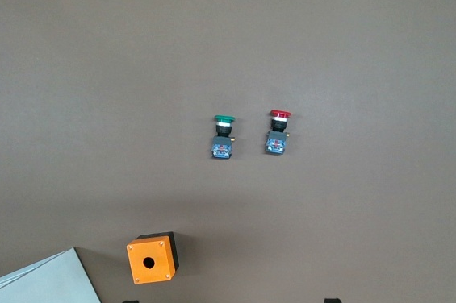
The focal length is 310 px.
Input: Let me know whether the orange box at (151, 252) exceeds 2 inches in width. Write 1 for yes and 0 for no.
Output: 1
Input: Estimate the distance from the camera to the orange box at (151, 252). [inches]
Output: The depth is 22.7 inches.
